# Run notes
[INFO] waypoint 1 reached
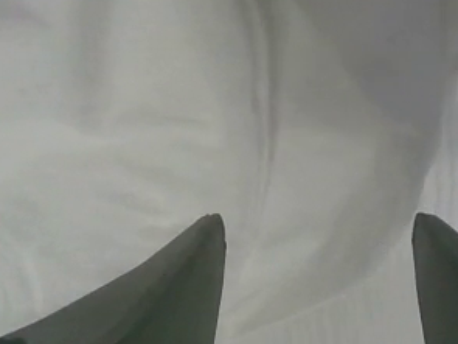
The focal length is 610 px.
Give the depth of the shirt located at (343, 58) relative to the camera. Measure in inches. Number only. 7
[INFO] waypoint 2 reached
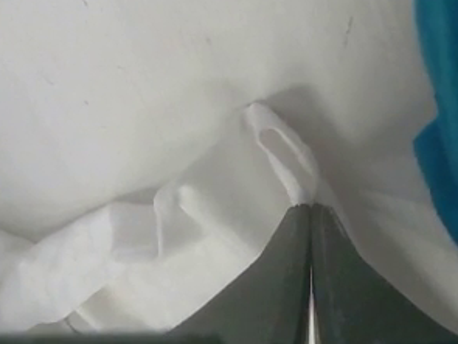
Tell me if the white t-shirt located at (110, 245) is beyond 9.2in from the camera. yes
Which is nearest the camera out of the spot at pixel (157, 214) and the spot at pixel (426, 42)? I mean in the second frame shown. spot at pixel (426, 42)
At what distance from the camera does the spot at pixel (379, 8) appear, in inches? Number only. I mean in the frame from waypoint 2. 5
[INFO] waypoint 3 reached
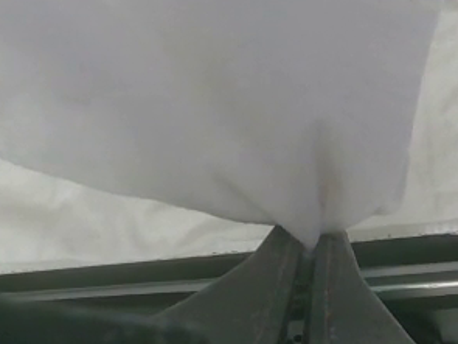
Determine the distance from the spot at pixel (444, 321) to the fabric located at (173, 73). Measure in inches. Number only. 9
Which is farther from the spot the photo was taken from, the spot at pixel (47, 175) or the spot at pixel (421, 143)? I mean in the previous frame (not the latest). spot at pixel (47, 175)
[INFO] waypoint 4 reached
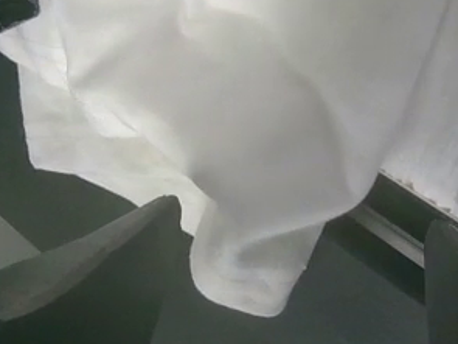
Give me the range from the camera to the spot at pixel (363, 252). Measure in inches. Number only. 7
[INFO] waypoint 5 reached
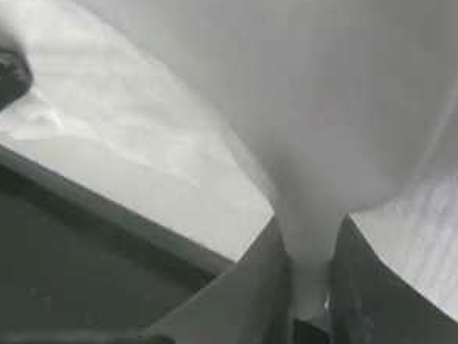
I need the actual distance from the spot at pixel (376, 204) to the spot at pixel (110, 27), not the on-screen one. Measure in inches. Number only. 3
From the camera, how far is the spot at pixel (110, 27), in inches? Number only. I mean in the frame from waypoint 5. 6
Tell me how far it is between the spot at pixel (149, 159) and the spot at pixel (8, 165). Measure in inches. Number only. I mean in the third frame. 3
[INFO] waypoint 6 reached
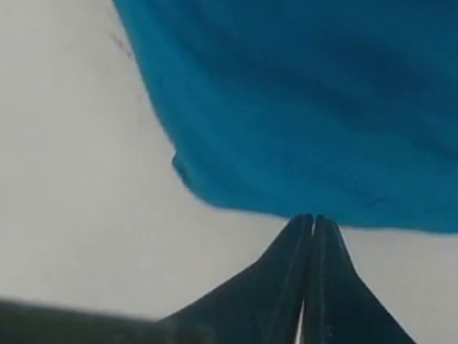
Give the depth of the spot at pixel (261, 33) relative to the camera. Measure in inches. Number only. 8
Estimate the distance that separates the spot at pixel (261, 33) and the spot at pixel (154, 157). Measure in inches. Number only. 4
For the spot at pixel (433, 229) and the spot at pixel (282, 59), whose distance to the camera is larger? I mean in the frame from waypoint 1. spot at pixel (282, 59)
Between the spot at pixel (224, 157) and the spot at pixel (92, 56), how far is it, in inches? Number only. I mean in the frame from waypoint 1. 2
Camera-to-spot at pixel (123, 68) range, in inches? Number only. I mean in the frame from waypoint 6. 10
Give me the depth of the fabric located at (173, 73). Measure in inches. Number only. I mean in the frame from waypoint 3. 12
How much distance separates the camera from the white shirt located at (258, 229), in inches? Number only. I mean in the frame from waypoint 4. 7
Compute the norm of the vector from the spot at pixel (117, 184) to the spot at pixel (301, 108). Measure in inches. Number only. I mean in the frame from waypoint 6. 4
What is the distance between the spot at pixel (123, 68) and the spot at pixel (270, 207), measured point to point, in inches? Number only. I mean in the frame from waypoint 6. 3
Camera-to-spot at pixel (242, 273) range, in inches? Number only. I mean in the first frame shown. 10
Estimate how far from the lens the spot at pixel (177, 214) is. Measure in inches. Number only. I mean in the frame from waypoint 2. 9
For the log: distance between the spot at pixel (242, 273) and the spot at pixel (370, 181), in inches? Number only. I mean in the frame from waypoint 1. 3
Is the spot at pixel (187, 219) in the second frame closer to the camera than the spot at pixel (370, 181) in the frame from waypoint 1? no
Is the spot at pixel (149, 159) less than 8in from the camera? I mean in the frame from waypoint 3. no
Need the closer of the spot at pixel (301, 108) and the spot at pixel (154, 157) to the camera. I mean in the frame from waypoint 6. spot at pixel (301, 108)
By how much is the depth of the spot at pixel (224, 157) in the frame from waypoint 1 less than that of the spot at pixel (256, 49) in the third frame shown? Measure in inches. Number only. 3
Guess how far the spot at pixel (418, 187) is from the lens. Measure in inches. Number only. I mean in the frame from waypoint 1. 7
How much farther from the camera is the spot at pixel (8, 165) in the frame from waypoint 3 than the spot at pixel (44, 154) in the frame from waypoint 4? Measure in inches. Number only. 5
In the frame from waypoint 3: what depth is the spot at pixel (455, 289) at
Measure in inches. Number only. 15
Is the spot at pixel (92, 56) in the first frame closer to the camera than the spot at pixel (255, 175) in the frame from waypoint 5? no
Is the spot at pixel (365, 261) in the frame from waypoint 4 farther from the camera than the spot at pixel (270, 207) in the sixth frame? no
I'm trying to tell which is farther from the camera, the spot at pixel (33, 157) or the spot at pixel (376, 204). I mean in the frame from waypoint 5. spot at pixel (33, 157)
